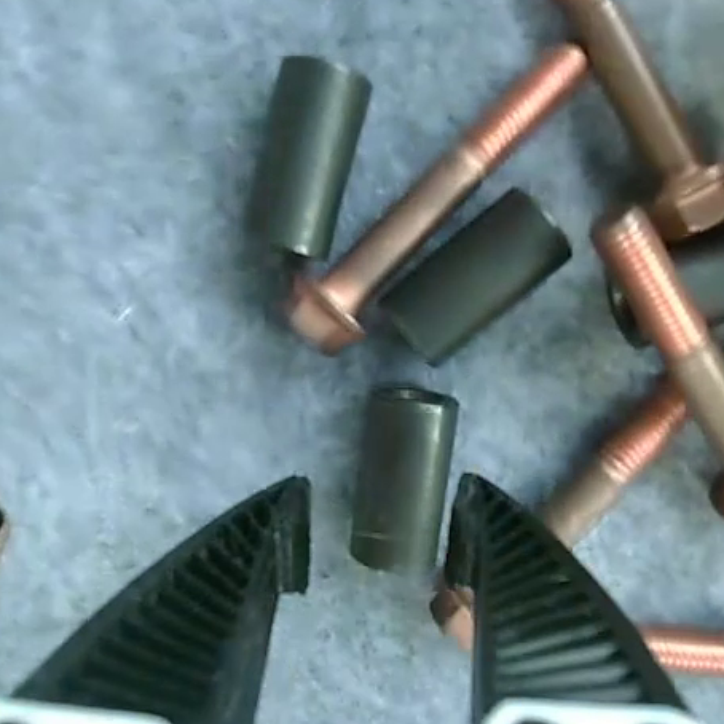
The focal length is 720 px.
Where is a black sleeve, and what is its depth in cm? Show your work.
Position in the image: (404, 474)
Endpoints: (388, 570), (415, 387)
Size in the image = √((415 − 388)² + (570 − 387)²) = 185 px
True size ≈ 3.6 cm
Depth = focal length × true size / size in the image = 720 × 3.6 / 185 = 14.0 cm
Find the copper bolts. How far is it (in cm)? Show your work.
Position in the image: (440, 196)
Endpoints: (301, 334), (582, 77)
Size in the image = √((582 − 301)² + (334 − 77)²) = 381 px
True size ≈ 7.2 cm
Depth = focal length × true size / size in the image = 720 × 7.2 / 381 = 13.6 cm
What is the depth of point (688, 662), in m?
0.15
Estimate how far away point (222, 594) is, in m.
0.10
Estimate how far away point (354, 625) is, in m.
0.16
